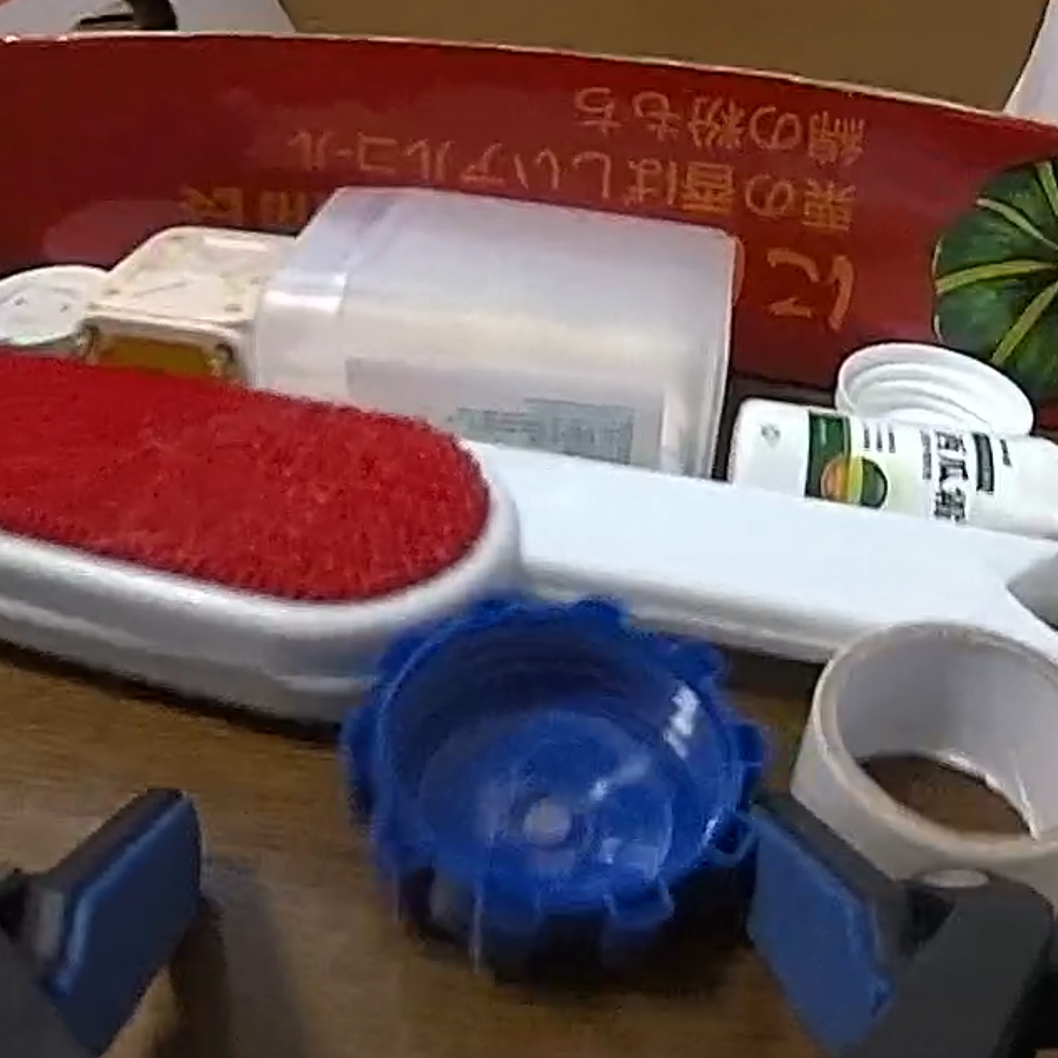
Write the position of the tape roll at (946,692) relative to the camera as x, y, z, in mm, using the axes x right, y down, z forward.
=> (68, 24, 170)
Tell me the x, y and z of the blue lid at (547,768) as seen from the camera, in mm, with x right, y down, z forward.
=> (9, 32, 162)
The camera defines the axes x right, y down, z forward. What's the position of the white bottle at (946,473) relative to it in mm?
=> (79, -8, 198)
